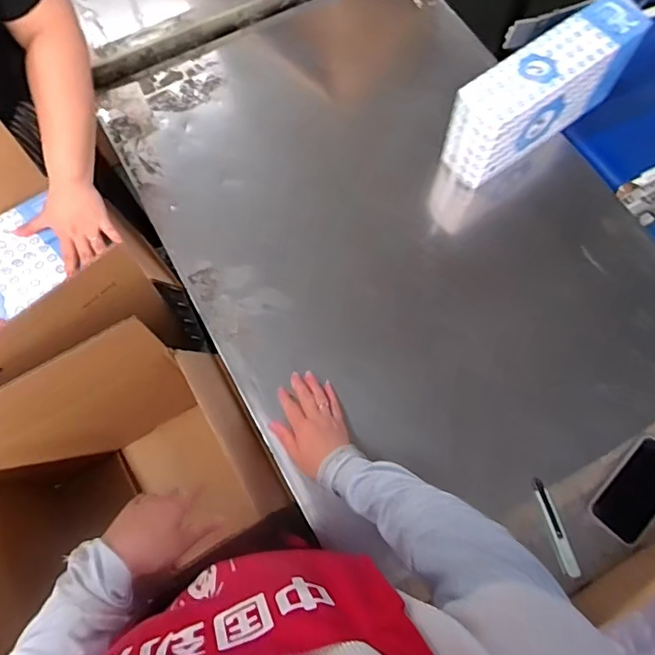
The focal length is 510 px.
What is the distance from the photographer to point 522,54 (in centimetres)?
78.9

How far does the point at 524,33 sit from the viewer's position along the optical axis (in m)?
0.856

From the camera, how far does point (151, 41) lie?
98.3 cm

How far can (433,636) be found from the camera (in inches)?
11.60

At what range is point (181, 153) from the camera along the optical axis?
924 millimetres

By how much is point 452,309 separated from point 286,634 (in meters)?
0.552

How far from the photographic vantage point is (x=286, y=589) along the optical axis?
1.175ft

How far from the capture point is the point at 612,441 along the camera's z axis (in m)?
0.783

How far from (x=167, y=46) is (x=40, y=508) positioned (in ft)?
2.973

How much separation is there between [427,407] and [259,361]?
0.272 meters

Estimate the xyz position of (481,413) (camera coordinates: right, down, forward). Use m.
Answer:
(0.234, 0.130, 0.781)

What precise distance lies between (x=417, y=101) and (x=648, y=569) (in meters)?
0.994

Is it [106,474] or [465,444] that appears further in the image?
[106,474]

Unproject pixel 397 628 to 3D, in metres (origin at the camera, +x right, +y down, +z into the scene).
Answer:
(0.041, 0.177, 0.302)

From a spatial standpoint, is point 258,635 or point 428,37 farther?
point 428,37

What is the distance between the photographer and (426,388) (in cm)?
79.8

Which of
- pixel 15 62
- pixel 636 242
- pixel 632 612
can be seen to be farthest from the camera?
pixel 636 242

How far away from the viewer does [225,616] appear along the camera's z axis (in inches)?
14.03

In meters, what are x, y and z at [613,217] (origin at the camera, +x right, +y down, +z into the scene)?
(0.485, -0.187, 0.869)

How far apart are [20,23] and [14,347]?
44.5 centimetres

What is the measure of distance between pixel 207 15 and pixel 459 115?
21.43 inches

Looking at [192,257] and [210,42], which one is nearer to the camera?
[192,257]

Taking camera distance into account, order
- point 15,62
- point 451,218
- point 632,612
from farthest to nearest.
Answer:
point 451,218, point 15,62, point 632,612
